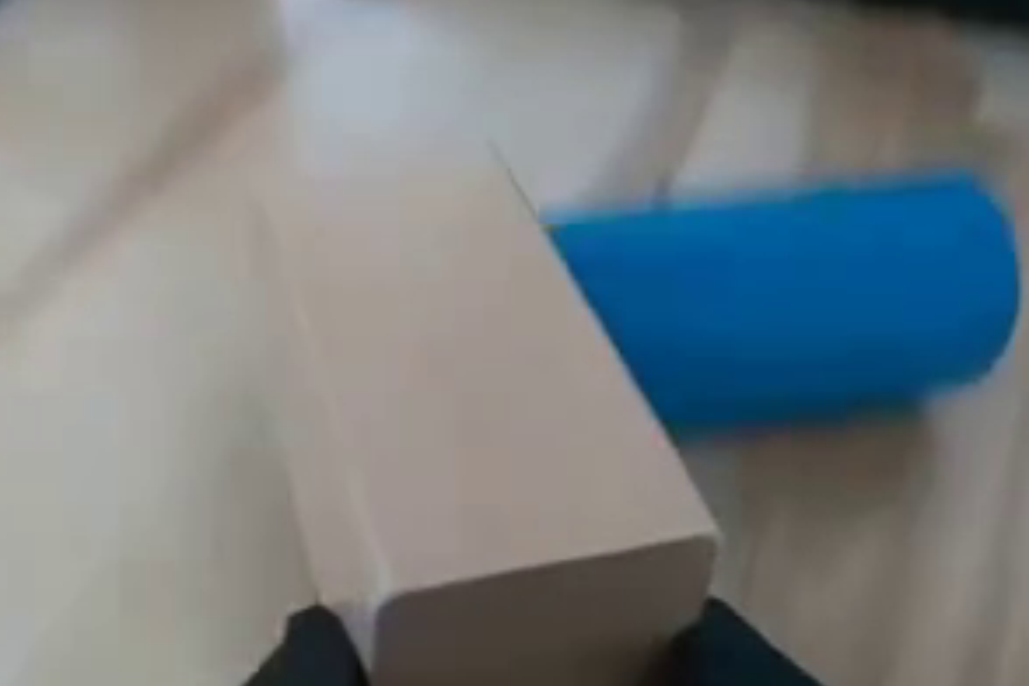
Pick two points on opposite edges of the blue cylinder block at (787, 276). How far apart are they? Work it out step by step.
Physical size ≈ 2.7 cm
Opposite edges: (778, 195), (804, 421)
Size in the image = √((804 − 778)² + (421 − 195)²) = 227 px
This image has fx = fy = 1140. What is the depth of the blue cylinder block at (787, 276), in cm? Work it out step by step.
Distance from the camera = focal length × physical size ÷ size in the image = 1140 × 2.7 ÷ 227 = 13.6 cm
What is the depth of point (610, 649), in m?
0.092
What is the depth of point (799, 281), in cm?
12.5
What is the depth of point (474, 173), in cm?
12.2
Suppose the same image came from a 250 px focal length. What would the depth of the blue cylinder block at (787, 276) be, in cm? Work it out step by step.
Distance from the camera = focal length × physical size ÷ size in the image = 250 × 2.7 ÷ 227 = 3.0 cm
